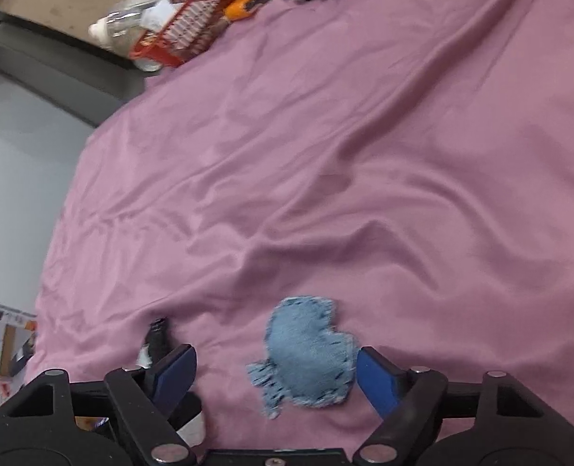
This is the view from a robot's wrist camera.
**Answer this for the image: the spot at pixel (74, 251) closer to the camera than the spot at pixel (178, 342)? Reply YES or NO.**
NO

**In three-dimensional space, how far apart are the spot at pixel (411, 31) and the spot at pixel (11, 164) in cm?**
Straight line: 155.9 centimeters.

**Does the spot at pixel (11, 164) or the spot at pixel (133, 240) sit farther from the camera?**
The spot at pixel (11, 164) sits farther back.

